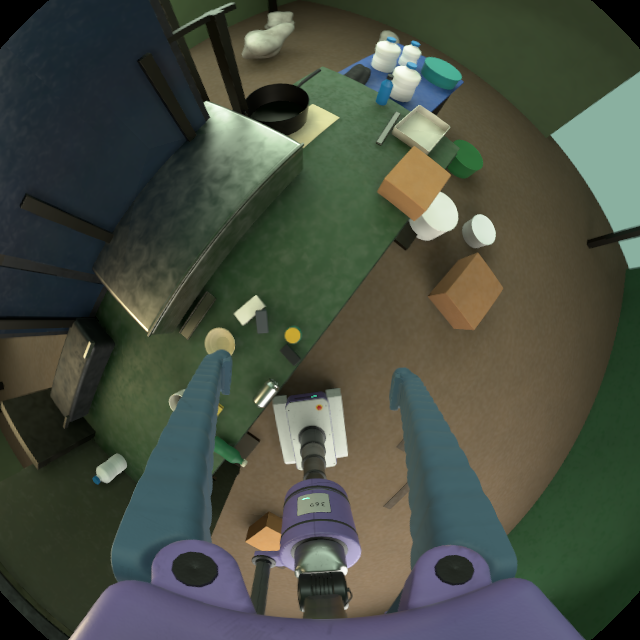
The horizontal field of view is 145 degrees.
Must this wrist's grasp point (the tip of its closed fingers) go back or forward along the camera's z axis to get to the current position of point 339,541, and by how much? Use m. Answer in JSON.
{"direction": "forward", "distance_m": 0.317}

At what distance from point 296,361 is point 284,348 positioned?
70 mm

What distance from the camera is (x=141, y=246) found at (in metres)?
0.781

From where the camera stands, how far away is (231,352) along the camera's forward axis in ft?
3.195

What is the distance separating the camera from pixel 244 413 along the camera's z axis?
100.3cm

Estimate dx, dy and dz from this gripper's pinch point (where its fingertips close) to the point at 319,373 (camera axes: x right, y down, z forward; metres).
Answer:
(0.006, 0.336, 1.598)

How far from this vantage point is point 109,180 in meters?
0.591

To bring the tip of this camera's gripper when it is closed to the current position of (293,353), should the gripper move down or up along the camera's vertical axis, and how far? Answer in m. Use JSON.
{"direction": "down", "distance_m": 0.061}

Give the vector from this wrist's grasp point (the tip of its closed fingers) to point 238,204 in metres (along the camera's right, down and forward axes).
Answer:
(-0.280, -0.482, 0.510)

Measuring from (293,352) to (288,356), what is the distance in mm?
26

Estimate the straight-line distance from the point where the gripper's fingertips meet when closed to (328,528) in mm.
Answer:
706

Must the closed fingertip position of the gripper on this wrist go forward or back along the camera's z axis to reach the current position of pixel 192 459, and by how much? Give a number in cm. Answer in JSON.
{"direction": "back", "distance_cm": 22.2}

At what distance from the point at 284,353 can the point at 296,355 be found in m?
0.048

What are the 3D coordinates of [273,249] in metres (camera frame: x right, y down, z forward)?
(-0.193, -0.292, 1.009)

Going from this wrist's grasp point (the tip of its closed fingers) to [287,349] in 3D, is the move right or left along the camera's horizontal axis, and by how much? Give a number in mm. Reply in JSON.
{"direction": "left", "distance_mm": 118}

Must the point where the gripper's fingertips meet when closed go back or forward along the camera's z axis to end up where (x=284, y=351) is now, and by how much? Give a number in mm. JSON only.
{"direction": "forward", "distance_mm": 688}

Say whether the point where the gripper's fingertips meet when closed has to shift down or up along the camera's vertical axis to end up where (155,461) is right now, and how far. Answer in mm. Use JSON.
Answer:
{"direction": "up", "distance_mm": 22}

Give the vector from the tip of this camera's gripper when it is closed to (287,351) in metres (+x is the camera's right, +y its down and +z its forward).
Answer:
(-0.118, 0.053, 0.689)

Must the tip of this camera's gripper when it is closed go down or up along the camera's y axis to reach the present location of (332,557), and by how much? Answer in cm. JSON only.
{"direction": "down", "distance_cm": 66.6}

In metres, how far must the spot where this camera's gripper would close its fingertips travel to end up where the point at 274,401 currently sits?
1.589
